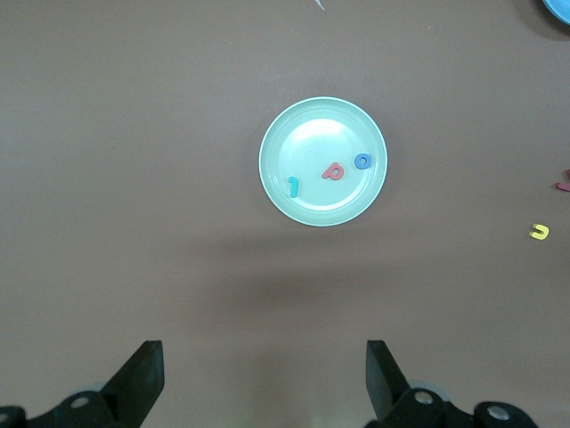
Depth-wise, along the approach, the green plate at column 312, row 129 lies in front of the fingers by 39.2 cm.
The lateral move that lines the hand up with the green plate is 4.8 cm to the right.
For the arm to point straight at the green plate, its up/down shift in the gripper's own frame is 16.6 cm up.
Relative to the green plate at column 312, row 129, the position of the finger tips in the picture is lower.
